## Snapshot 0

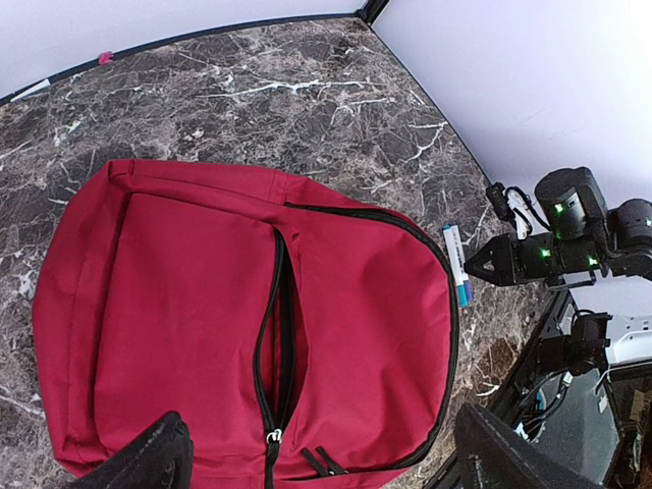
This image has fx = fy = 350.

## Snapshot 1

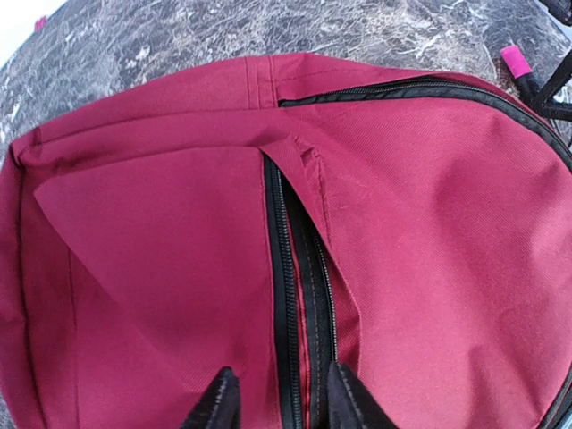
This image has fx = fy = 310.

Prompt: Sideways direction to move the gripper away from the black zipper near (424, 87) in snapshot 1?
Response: Left

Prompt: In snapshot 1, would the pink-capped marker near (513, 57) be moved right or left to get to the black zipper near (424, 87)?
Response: Left

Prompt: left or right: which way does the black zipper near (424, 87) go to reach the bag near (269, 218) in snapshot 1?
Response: Left

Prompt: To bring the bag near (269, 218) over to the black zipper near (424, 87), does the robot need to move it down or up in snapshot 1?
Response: Up

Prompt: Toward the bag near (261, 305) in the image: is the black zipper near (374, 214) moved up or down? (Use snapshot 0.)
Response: Down

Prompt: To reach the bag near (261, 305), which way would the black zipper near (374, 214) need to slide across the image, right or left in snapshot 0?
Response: Left

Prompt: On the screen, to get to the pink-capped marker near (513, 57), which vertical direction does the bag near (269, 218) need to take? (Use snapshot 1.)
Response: Up

